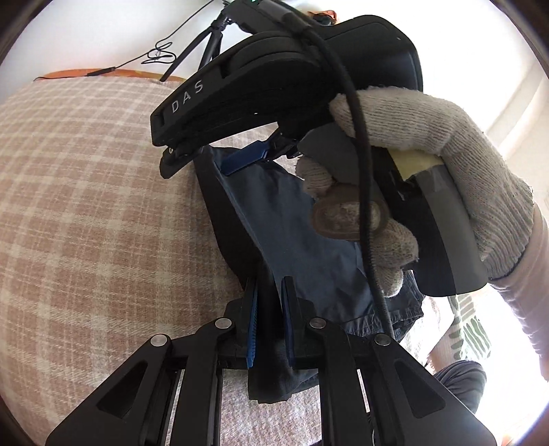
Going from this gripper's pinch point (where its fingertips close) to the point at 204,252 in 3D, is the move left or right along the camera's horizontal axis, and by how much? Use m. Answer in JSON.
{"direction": "left", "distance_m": 0.055}

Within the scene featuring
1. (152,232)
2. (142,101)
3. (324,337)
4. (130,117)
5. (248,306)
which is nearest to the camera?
(324,337)

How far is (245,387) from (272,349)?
5.4 cm

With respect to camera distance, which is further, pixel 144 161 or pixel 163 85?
pixel 163 85

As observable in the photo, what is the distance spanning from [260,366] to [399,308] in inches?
9.41

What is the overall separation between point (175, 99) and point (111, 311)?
13.2 centimetres

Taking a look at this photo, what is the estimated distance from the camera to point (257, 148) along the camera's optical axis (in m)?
0.164

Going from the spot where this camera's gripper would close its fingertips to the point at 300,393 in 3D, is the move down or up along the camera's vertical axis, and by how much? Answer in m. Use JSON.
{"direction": "down", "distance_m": 0.099}

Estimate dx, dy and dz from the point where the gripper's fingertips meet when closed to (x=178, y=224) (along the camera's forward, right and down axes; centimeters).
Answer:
(4.0, -7.9, -3.7)

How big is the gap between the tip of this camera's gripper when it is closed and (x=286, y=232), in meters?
0.091

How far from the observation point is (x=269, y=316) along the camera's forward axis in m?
0.108

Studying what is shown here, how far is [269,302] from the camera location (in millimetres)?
112

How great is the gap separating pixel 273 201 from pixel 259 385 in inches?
7.07

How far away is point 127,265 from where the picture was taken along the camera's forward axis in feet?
0.418

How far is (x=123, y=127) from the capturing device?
0.199 m

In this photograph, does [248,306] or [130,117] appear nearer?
[248,306]

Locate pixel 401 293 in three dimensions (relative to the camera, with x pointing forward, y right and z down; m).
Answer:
(0.264, 0.199, 0.100)

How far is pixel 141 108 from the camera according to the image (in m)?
0.237

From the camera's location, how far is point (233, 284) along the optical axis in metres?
0.166

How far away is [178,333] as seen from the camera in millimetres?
121

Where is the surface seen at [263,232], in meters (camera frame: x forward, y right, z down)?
(0.200, -0.007, 0.005)

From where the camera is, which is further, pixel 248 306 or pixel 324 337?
pixel 248 306

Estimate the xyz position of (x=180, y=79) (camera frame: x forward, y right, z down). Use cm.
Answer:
(37.8, -21.4, -35.1)

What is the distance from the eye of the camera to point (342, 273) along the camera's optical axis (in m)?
0.218

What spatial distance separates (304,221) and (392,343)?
184mm

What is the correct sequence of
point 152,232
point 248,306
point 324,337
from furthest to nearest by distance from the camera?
1. point 152,232
2. point 248,306
3. point 324,337

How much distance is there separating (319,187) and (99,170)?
0.204 meters
